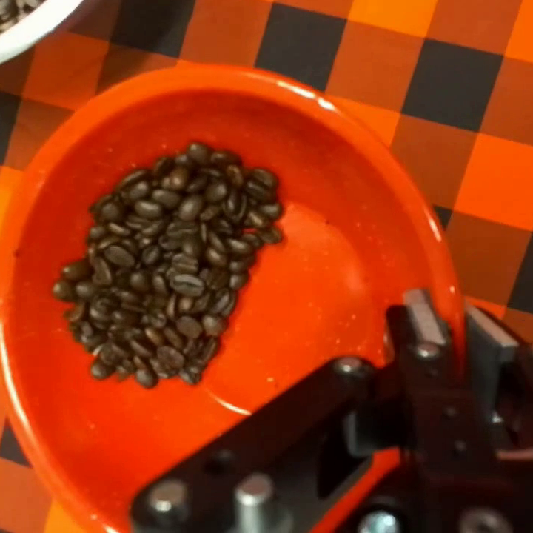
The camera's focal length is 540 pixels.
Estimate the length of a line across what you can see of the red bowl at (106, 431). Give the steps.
Actual size ~ 14.1 cm
Edge pixels: (0, 377), (390, 154)
Size in the image = sqrt((390 - 0)**2 + (377 - 154)**2) = 449 px
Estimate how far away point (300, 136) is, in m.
0.179
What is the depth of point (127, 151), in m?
0.188
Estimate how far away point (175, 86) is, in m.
0.161
